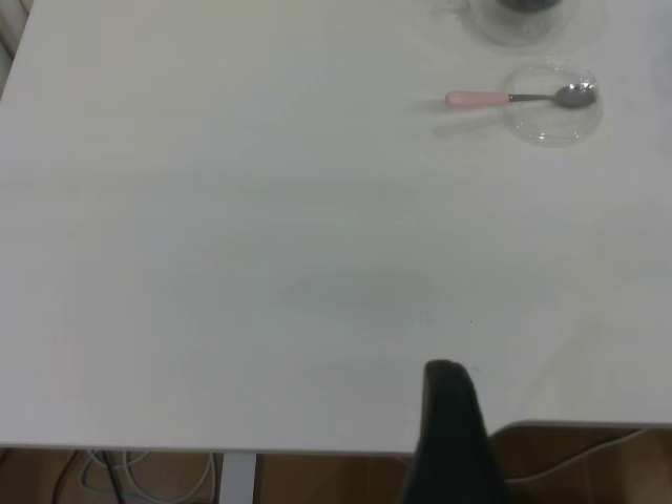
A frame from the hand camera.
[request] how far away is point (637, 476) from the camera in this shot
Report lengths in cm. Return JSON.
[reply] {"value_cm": 122.1}
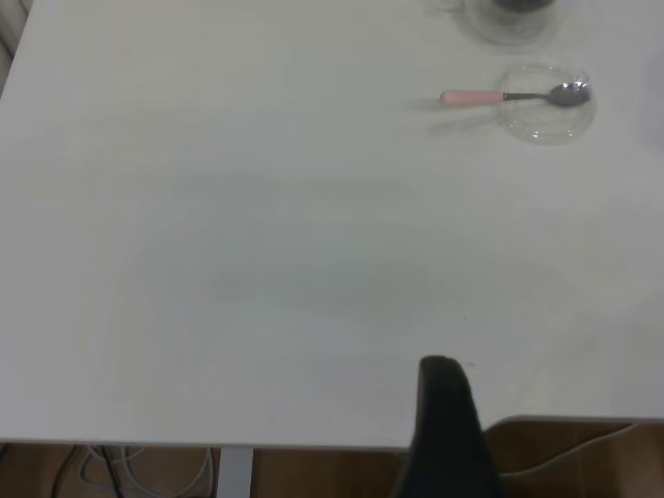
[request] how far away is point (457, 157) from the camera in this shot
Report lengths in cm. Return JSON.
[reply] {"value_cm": 54.5}
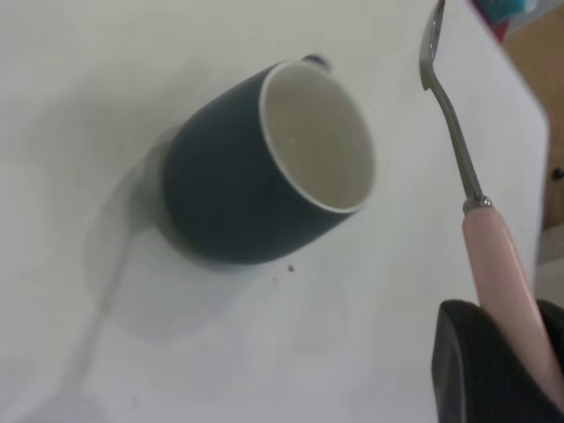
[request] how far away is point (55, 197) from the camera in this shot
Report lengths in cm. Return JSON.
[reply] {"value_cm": 25.4}
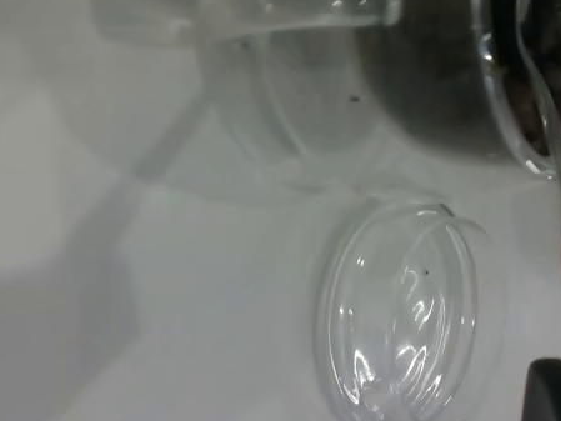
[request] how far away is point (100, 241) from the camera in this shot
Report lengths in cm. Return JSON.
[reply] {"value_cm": 19.1}
